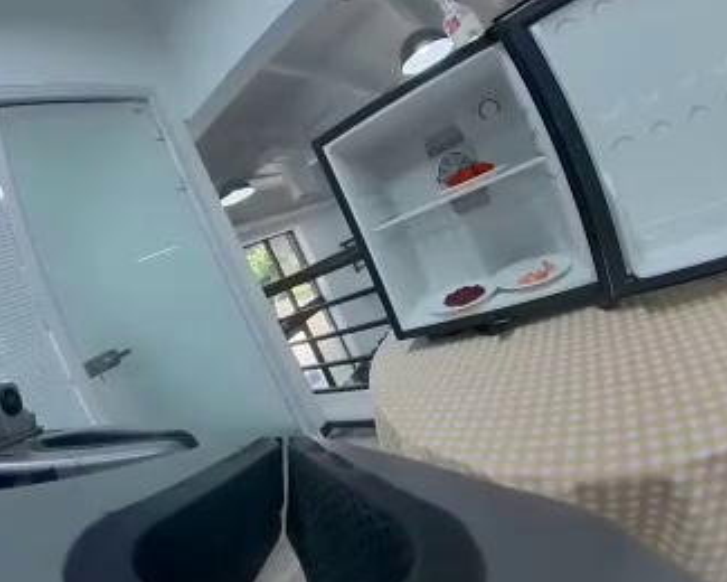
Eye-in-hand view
far object the point at 19,216 vs the point at 421,155: the point at 19,216
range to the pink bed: not visible
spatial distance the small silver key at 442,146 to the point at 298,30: not found
nearer of the bottle and the point at 173,318: the bottle
